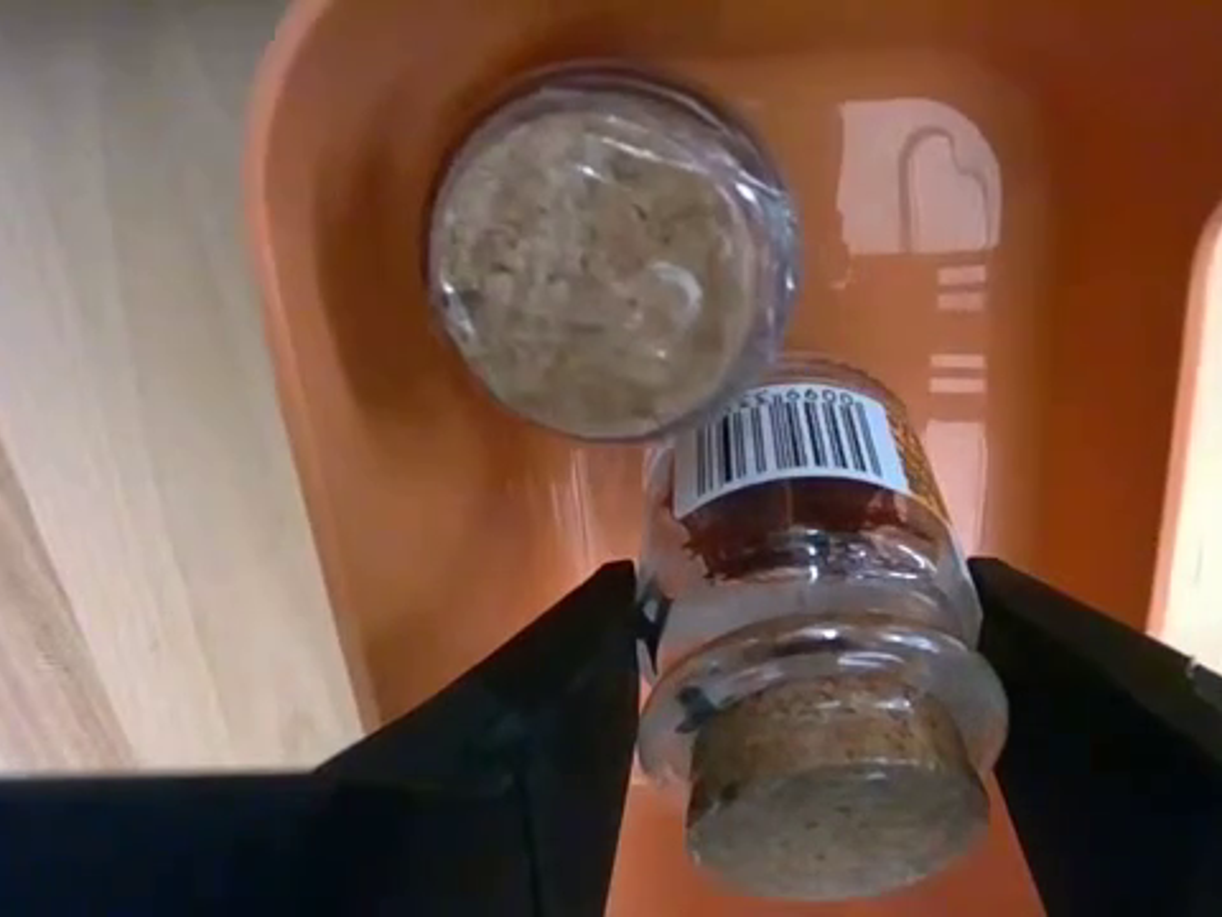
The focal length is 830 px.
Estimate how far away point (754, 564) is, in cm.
8.6
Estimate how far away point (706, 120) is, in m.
0.079
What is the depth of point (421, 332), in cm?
10.3
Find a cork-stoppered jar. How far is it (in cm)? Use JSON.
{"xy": [795, 612], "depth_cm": 8.2}
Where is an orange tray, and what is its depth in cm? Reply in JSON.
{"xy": [367, 459], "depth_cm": 9.6}
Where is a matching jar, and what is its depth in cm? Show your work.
Location: (609, 250)
Edges: (506, 102), (717, 405)
Apparent size = sqrt((717 - 506)**2 + (405 - 102)**2) = 369 px
Real size ~ 3.5 cm
Depth = focal length * real size / apparent size = 830 * 3.5 / 369 = 7.9 cm
